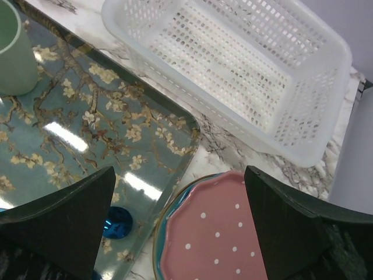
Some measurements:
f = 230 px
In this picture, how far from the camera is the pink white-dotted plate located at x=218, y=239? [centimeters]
29.3 cm

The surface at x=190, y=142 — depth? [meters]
0.368 m

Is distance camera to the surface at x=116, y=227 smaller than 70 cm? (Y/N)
Y

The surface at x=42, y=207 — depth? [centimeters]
8.3 cm

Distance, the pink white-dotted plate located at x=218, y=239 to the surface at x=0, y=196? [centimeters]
27.4 cm

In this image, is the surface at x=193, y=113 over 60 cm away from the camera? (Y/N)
N

